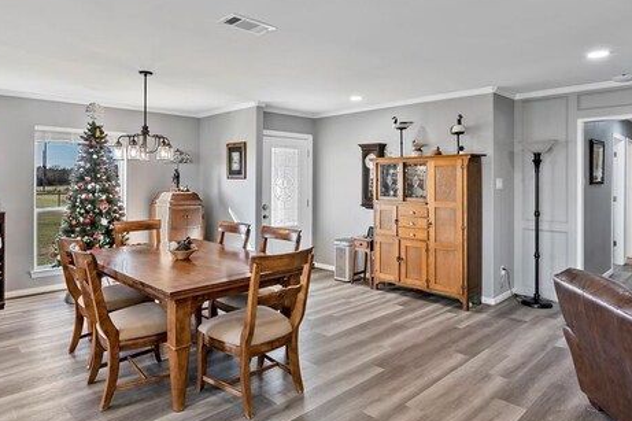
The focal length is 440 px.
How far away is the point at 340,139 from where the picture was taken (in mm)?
6561

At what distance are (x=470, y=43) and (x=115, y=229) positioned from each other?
3.58m

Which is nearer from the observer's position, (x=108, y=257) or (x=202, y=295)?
(x=202, y=295)

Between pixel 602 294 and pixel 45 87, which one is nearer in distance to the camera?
pixel 602 294

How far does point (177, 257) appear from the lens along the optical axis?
11.5 ft

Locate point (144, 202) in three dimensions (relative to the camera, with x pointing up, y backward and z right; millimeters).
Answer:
(125, -6215, -2425)

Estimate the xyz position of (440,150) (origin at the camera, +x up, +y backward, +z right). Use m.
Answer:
(0.74, -5.30, 1.51)

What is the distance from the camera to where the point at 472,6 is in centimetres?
253

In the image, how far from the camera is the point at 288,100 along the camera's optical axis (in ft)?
18.3

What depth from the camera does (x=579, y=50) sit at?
11.2 feet

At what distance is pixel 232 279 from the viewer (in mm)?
2862

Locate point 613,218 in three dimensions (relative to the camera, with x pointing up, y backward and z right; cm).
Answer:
(-11, -662, 445)

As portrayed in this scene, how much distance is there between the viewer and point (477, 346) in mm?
3841

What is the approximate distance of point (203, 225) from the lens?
6471 millimetres

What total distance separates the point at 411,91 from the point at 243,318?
3.36 m

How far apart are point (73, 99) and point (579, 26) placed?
5.49 metres

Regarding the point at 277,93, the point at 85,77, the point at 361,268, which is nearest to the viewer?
the point at 85,77

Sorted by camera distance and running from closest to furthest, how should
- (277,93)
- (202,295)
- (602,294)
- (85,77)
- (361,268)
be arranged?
(602,294) → (202,295) → (85,77) → (277,93) → (361,268)

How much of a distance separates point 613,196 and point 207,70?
613 centimetres

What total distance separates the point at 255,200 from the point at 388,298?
82.8 inches

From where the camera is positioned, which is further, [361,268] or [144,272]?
[361,268]

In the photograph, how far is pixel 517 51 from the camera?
136 inches

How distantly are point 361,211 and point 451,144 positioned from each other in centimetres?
168
